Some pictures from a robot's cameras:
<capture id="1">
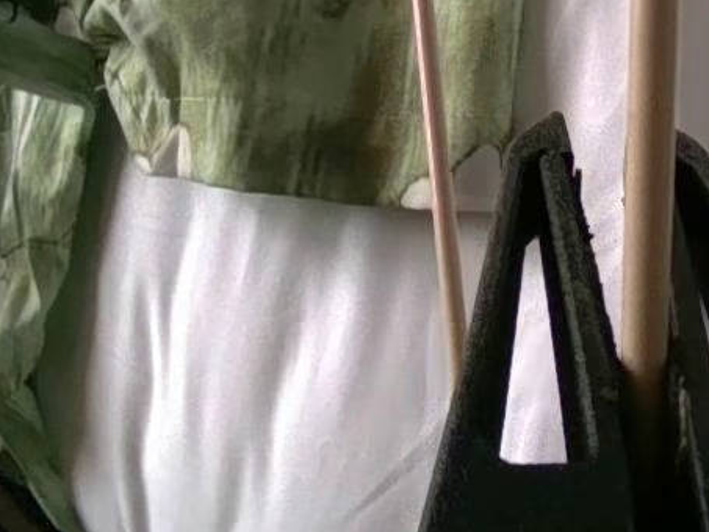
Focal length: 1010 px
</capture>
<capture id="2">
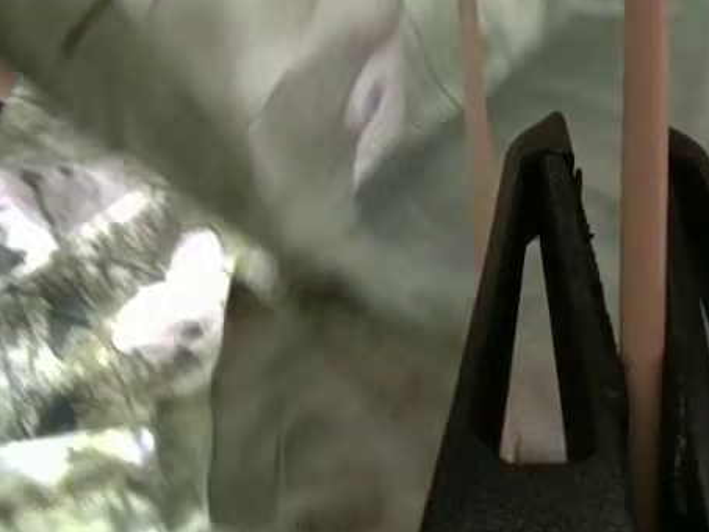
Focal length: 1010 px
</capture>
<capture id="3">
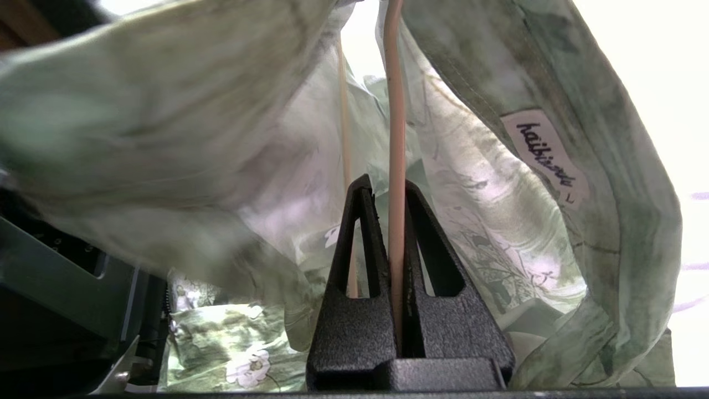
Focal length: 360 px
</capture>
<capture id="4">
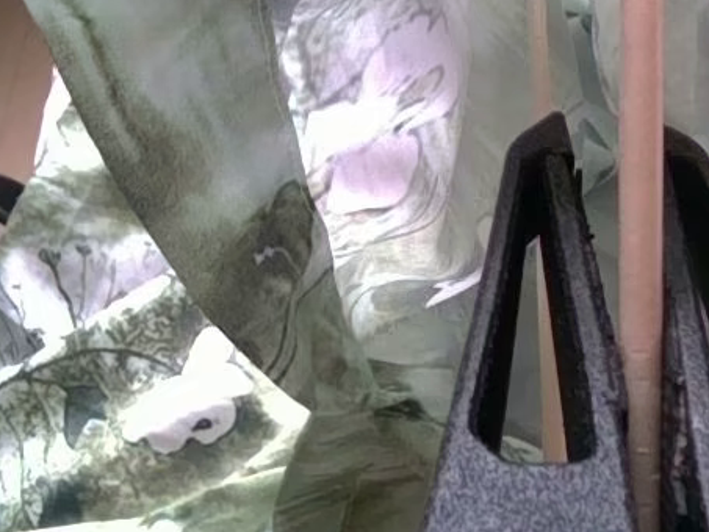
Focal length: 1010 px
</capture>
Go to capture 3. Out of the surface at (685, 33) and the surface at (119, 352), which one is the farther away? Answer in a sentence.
Out of the surface at (685, 33) and the surface at (119, 352), the one further from the camera is the surface at (685, 33).
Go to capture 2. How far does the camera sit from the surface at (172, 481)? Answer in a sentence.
The camera is separated from the surface at (172, 481) by 35.6 cm.
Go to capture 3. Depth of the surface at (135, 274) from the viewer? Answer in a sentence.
In camera coordinates, the surface at (135, 274) has a depth of 41.8 cm.
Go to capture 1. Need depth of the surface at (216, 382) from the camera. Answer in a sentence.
Looking through the camera, the surface at (216, 382) is about 35.0 cm away.
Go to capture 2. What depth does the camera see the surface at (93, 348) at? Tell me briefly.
The depth of the surface at (93, 348) is 39.9 cm.
